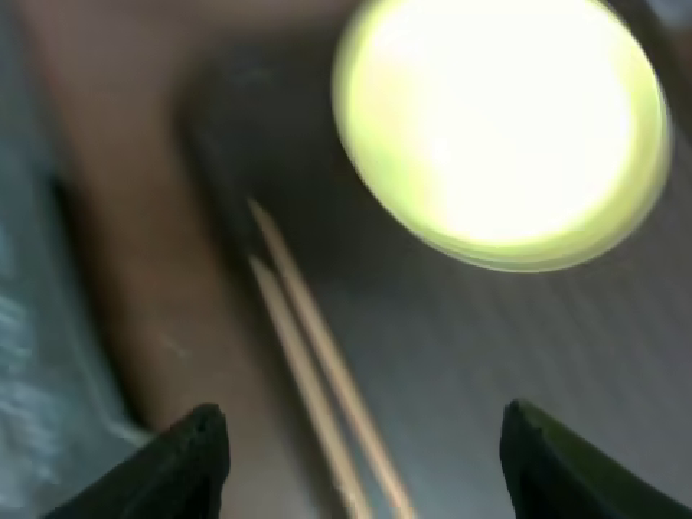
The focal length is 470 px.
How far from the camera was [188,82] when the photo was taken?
0.942ft

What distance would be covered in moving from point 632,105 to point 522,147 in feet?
0.25

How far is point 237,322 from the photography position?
0.25 metres

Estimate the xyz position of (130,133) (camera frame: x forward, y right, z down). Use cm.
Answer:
(28.1, -12.8, -7.5)

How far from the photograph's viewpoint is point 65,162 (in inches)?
10.92

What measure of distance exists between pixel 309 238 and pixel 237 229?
0.04 meters

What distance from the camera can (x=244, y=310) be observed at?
0.837 feet

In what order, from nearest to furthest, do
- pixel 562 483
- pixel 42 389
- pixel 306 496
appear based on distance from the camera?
pixel 562 483 → pixel 42 389 → pixel 306 496

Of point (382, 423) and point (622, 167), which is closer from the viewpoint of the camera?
point (382, 423)

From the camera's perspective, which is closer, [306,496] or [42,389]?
[42,389]

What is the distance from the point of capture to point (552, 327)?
9.99 inches

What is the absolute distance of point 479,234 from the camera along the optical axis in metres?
0.26

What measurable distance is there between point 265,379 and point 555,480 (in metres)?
0.19

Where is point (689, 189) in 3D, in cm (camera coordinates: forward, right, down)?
(27.1, 20.5, -4.2)

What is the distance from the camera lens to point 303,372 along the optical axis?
0.25 meters

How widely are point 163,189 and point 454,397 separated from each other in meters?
0.20

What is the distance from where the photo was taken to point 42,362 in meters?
0.21

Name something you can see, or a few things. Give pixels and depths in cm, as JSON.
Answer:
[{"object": "chopsticks", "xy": [302, 359], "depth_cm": 24.9}, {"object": "yellow plate", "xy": [499, 130], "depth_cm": 27.9}]
